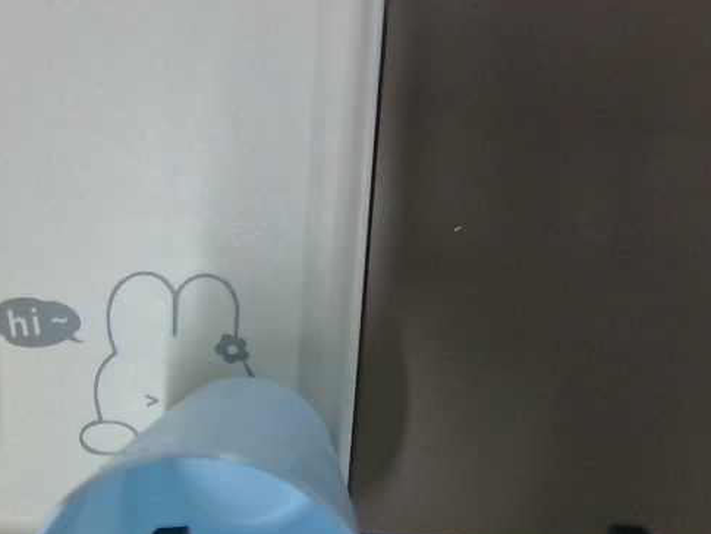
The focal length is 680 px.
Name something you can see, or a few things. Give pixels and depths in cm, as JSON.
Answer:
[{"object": "cream tray", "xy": [101, 132], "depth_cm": 20.9}, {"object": "rabbit drawing", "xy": [159, 358], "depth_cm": 22.0}, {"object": "pale-blue cup", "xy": [238, 432], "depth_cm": 15.8}]

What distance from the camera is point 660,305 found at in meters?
0.224

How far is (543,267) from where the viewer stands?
0.221 meters

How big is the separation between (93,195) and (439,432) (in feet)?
0.445

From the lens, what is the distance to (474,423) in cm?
22.8

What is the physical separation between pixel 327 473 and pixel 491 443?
87mm

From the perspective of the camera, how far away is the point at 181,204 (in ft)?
0.698

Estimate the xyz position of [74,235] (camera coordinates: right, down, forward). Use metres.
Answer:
(-0.088, -0.010, 0.213)

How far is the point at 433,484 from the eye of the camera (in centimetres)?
23.2

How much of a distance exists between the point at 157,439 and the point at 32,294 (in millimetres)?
86

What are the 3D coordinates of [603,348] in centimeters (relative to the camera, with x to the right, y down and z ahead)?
(8.2, 2.7, 22.6)

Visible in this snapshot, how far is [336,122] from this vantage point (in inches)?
8.23

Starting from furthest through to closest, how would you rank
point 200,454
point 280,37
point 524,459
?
point 524,459, point 280,37, point 200,454

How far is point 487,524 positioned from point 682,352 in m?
0.088

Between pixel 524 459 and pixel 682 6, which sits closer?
pixel 682 6

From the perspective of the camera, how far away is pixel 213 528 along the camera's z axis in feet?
0.711

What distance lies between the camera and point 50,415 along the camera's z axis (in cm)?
22.2
